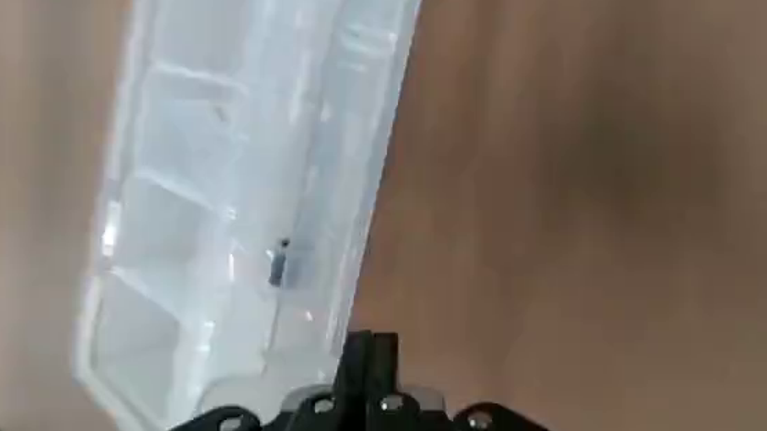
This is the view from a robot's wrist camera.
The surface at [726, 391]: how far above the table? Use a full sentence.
Relative to the table, the height of the surface at [726, 391] is 0.0 in.
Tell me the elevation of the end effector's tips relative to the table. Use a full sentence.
To bring its tips level with the table, the hand must descend 4.4 in.
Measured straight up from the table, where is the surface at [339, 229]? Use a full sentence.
Relative to the table, the height of the surface at [339, 229] is 3.1 in.
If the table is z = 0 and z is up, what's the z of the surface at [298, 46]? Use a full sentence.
Measured up from the table, the surface at [298, 46] is at 2.5 in.
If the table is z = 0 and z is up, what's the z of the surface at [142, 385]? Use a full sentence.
Measured up from the table, the surface at [142, 385] is at 3.7 in.
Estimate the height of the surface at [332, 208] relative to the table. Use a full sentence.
Measured up from the table, the surface at [332, 208] is at 3.3 in.
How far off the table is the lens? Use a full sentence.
The camera is 9.1 in above the table.
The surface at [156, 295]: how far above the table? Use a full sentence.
Relative to the table, the height of the surface at [156, 295] is 3.2 in.
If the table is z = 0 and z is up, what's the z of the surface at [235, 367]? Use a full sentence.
Measured up from the table, the surface at [235, 367] is at 3.4 in.
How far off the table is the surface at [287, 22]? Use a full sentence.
Measured up from the table, the surface at [287, 22] is at 2.5 in.
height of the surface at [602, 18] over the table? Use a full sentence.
Measured up from the table, the surface at [602, 18] is at 0.0 in.
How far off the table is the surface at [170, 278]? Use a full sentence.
Measured up from the table, the surface at [170, 278] is at 3.0 in.
